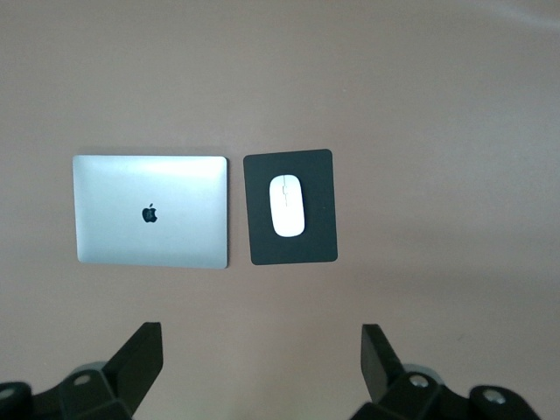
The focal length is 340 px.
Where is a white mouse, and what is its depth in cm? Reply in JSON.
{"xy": [286, 200], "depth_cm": 61.1}
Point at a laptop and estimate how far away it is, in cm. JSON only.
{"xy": [150, 210], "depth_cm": 64.6}
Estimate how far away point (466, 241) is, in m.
0.615
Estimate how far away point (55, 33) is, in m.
0.633
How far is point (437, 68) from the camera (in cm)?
58.8
